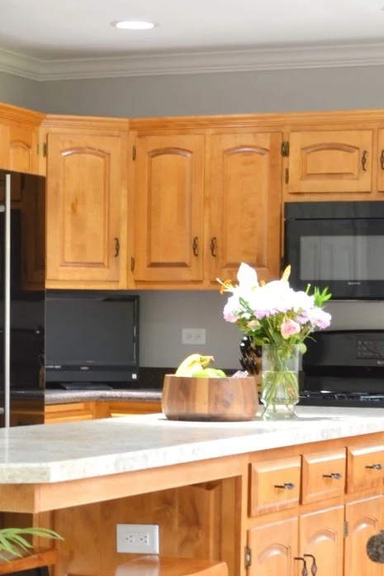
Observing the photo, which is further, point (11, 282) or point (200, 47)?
point (200, 47)

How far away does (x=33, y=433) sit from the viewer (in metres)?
3.87

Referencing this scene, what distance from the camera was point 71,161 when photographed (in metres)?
6.97

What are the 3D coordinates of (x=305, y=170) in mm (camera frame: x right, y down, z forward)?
(508, -526, 6830)

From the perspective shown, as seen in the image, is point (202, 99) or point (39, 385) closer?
point (39, 385)

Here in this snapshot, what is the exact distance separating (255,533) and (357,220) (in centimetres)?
302

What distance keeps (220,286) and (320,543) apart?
2901 mm

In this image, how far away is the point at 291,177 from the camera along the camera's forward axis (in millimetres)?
6837

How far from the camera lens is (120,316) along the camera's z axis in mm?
7366

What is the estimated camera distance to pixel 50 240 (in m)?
6.89

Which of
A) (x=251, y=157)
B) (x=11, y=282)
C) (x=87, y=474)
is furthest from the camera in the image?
(x=251, y=157)

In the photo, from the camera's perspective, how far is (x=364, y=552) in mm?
4782

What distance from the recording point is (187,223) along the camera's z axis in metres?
6.98

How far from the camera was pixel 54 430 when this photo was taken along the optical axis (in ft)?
13.2

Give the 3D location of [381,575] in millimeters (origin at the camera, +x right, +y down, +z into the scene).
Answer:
(632, 954, 4959)

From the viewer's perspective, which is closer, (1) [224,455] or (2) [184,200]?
(1) [224,455]

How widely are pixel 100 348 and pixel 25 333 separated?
1398 mm

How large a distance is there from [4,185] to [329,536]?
82.2 inches

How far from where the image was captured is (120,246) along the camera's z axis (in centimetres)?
702

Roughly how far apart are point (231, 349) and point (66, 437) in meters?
3.74

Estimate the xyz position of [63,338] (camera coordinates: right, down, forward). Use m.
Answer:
(-0.62, 0.24, 7.23)

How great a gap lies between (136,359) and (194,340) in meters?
0.30

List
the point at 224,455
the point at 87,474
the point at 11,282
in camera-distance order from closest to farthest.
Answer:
the point at 87,474 < the point at 224,455 < the point at 11,282
